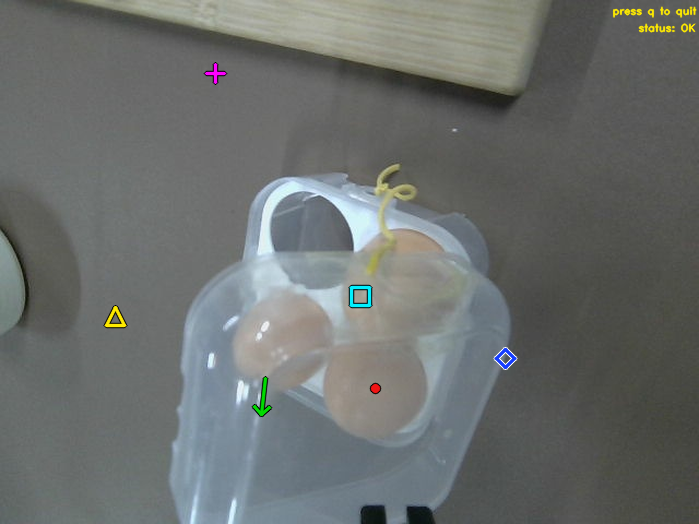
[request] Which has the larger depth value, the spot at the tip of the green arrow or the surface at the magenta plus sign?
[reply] the surface at the magenta plus sign
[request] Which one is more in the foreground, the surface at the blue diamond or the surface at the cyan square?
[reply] the surface at the cyan square
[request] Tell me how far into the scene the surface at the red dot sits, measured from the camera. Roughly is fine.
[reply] approx. 20 centimeters
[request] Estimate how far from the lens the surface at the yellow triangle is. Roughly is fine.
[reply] approx. 35 centimeters
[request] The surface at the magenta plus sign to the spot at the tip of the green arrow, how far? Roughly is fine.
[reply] approx. 17 centimeters
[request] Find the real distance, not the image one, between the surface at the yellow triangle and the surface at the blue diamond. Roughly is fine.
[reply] approx. 26 centimeters
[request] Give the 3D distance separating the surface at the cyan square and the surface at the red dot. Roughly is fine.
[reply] approx. 4 centimeters
